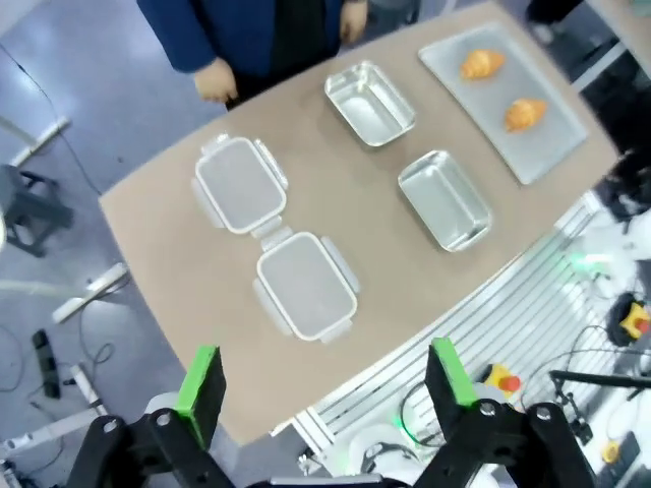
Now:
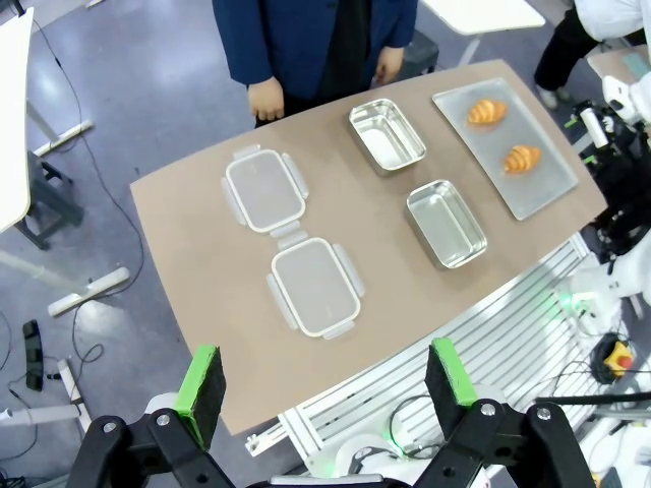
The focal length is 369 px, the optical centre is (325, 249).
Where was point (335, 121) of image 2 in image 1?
[310, 94]
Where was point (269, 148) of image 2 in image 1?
[239, 136]
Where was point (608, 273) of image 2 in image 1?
[623, 234]
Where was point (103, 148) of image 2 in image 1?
[83, 144]
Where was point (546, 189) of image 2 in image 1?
[552, 146]
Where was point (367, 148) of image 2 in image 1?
[348, 123]
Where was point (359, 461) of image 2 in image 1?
[371, 459]
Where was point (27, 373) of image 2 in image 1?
[44, 383]
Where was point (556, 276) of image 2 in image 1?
[567, 236]
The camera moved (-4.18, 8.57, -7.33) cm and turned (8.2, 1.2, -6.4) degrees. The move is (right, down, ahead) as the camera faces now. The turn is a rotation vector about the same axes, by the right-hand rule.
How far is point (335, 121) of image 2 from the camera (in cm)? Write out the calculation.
In image 1: (310, 94)
Lens distortion: too large to triangulate
Estimated depth ≈ 87.0 cm
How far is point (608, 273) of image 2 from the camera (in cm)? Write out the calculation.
In image 1: (623, 234)
Lens distortion: too large to triangulate
Estimated depth ≈ 79.4 cm
